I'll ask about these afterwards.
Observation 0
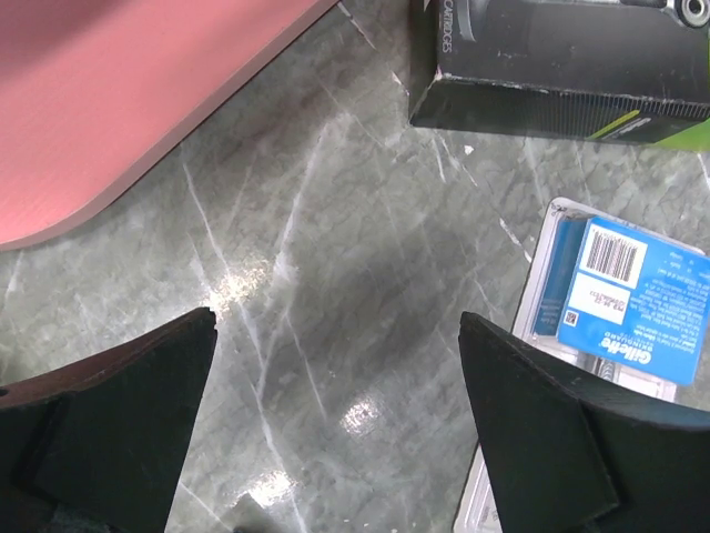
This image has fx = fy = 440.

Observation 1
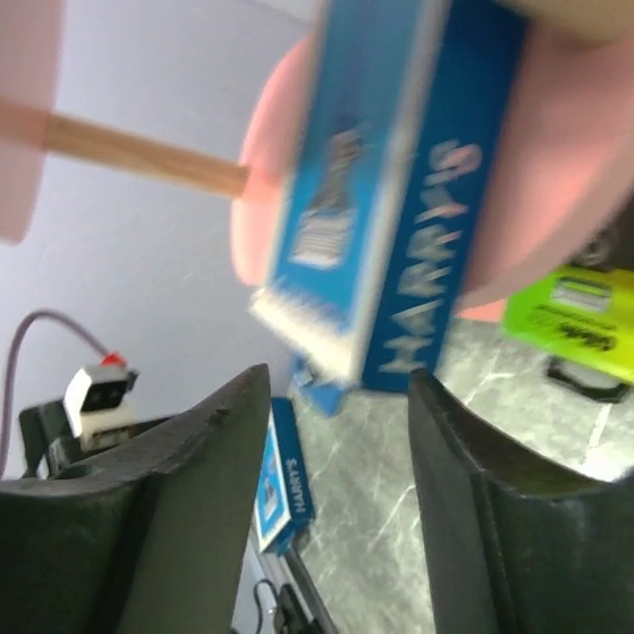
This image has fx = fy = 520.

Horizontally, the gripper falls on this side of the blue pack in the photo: left
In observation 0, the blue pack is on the right.
